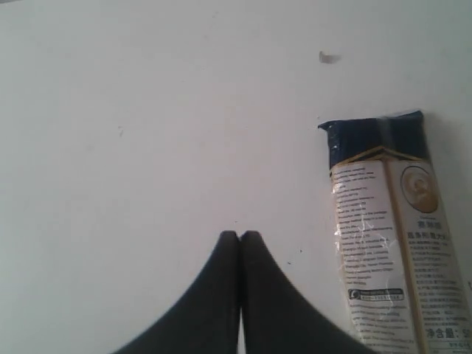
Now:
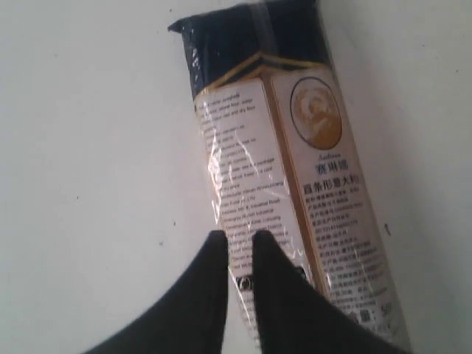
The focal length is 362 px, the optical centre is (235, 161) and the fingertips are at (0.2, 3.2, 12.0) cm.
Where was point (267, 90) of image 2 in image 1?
[385, 168]
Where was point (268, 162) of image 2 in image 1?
[381, 213]
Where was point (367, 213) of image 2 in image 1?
[454, 262]
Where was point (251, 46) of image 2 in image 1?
[376, 141]
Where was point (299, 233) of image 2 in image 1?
[402, 264]
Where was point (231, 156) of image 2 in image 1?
[354, 206]
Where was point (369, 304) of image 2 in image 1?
[453, 325]
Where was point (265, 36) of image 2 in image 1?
[386, 137]
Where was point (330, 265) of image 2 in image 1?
[423, 290]
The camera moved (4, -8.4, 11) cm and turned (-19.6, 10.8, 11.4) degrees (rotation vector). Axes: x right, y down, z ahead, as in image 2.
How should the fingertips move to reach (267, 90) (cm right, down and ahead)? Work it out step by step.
Match in image 1: (385, 168)
Lens distortion: small
Corrected for the turn = (385, 168) rotated by (19.6, -10.8, -11.4) degrees = (303, 20)
Shift in y = 20 − 90 = -70 px
Pixels from centre = 20 − 161 = -141 px
Depth = (focal length × move down − pixels from centre × move ahead) ÷ shift = (362 × (-8.4) − (-141) × 11) ÷ (-70) = (-3040.8 − (-1551)) ÷ (-70) = -1489.8 ÷ (-70) = 21.3 cm
Right of the camera = (x − centre x) × depth ÷ focal length = (267 − 235) × 21.3 ÷ 362 = 1.9 cm
Down from the camera = (y − centre y) × depth ÷ focal length = (90 − 161) × 21.3 ÷ 362 = -4.2 cm
Offset = (right, down, depth) − fingertips = (1.9, -4.2, 21.3) − (0.2, 3.2, 12.0) = (1.7, -7.4, 9.3) cm
Between the fingers? no
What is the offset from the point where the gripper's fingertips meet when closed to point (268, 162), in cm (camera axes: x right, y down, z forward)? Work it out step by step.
Match in image 1: (381, 213)
Lens distortion: small
Corrected for the turn = (381, 213) rotated by (19.6, -10.8, -11.4) degrees = (303, 66)
Shift in y = 66 − 162 = -96 px
Pixels from centre = 66 − 161 = -95 px
Depth = (focal length × move down − pixels from centre × move ahead) ÷ shift = (362 × (-8.4) − (-95) × 11) ÷ (-96) = (-3040.8 − (-1045)) ÷ (-96) = -1995.8 ÷ (-96) = 20.8 cm
Right of the camera = (x − centre x) × depth ÷ focal length = (268 − 235) × 20.8 ÷ 362 = 1.9 cm
Down from the camera = (y − centre y) × depth ÷ focal length = (162 − 161) × 20.8 ÷ 362 = 0.1 cm
Offset = (right, down, depth) − fingertips = (1.9, 0.1, 20.8) − (0.2, 3.2, 12.0) = (1.7, -3.1, 8.8) cm
Between the fingers? no
